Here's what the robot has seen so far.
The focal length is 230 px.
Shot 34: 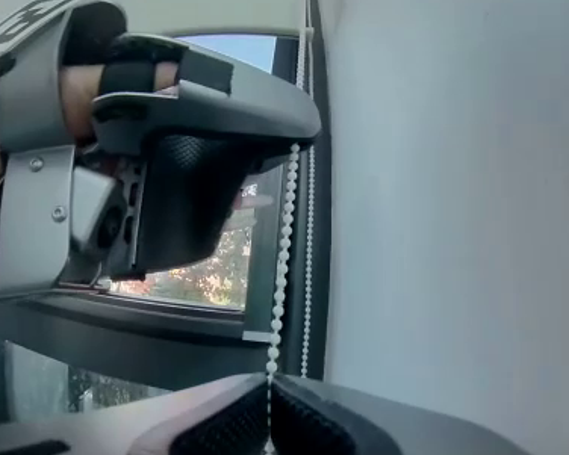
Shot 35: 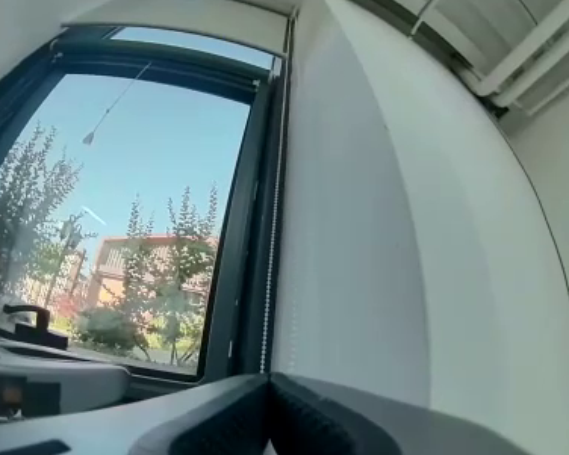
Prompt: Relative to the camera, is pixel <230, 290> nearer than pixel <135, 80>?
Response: Yes.

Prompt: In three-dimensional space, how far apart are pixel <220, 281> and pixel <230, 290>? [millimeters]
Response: Roughly 21 millimetres.

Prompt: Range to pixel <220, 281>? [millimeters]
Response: Roughly 326 millimetres.

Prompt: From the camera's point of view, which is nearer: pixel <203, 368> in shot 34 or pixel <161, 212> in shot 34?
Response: Pixel <161, 212> in shot 34.

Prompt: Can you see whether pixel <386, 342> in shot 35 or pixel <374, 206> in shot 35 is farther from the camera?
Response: Pixel <374, 206> in shot 35.

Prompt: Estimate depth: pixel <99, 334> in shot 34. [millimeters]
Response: Roughly 212 millimetres.

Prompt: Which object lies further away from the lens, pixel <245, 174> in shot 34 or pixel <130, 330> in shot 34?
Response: Pixel <130, 330> in shot 34.

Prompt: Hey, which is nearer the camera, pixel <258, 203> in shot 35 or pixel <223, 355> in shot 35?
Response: Pixel <223, 355> in shot 35.

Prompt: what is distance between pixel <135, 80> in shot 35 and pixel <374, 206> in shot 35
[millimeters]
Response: Roughly 696 millimetres.

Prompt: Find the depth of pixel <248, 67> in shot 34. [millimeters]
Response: Roughly 114 millimetres.

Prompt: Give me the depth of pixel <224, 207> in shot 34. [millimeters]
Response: Roughly 128 millimetres.

